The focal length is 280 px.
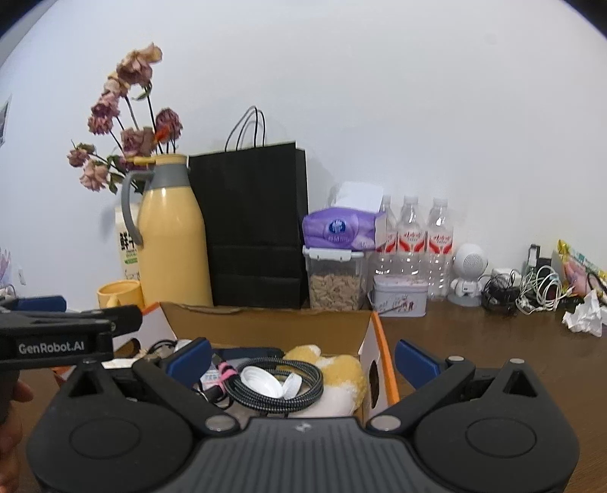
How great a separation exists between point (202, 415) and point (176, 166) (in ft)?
1.602

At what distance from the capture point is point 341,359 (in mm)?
269

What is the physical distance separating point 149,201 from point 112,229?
18.66 inches

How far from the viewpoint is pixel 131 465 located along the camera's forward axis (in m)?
0.036

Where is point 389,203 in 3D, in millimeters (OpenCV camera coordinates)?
(186, -153, 583)

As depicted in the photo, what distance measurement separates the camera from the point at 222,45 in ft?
1.786

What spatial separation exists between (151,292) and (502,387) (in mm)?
518

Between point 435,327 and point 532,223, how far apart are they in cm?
40.2

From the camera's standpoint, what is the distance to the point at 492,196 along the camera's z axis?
533 mm

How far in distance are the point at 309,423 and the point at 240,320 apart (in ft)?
1.138

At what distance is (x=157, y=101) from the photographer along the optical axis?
0.616 metres

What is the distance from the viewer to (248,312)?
0.384m

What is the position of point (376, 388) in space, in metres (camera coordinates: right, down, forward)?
(0.069, 0.110, 0.249)

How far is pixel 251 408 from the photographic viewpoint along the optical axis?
198 millimetres

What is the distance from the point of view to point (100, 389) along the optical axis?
0.203 ft

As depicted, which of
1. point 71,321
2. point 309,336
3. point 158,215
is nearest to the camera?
point 71,321

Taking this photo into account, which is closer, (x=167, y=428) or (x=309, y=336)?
(x=167, y=428)

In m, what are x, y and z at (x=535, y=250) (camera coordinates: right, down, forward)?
(0.564, -0.057, 0.516)

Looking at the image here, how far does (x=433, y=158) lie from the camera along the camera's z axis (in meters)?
0.541

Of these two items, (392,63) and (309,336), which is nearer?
(309,336)

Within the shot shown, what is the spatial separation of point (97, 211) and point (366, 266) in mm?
867

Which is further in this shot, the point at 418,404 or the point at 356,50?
the point at 356,50

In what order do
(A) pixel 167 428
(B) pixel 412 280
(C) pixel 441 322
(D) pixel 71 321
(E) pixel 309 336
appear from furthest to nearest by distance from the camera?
1. (B) pixel 412 280
2. (C) pixel 441 322
3. (E) pixel 309 336
4. (D) pixel 71 321
5. (A) pixel 167 428
